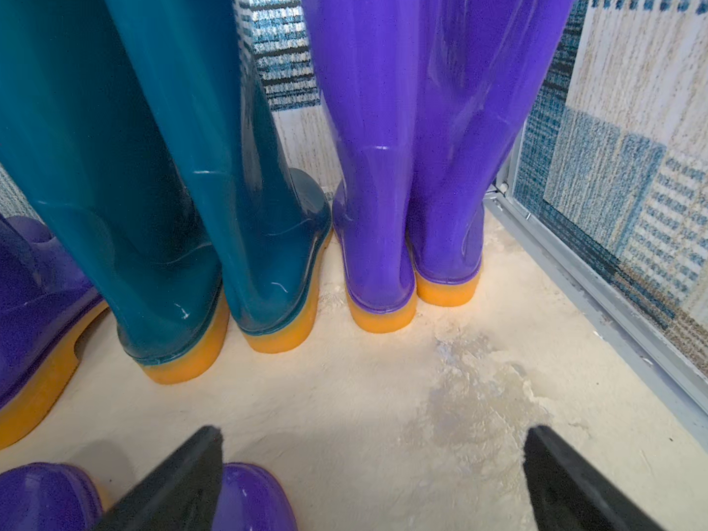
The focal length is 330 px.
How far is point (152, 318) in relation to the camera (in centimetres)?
22.6

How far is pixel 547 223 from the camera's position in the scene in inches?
16.67

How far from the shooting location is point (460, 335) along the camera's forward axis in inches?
10.49

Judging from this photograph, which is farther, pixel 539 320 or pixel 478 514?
pixel 539 320

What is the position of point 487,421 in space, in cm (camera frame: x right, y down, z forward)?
(8.9, 9.6, 21.5)

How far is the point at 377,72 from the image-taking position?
0.468 ft

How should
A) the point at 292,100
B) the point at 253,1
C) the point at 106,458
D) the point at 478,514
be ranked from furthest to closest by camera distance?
1. the point at 292,100
2. the point at 253,1
3. the point at 106,458
4. the point at 478,514

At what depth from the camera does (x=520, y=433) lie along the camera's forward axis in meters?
0.21

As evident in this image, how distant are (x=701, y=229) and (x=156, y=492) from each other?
14.28 inches

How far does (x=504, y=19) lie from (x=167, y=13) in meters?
0.16

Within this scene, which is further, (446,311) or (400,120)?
(446,311)

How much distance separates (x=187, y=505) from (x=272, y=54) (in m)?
0.42

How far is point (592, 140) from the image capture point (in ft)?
1.08

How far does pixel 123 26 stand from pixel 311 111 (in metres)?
0.31

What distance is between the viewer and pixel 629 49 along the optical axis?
0.895 feet

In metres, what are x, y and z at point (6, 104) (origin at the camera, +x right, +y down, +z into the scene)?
(-0.136, -0.059, 0.138)

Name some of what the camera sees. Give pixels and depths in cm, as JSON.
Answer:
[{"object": "metal frame rail", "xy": [623, 318], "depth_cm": 28.2}]

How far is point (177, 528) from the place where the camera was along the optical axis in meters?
0.08
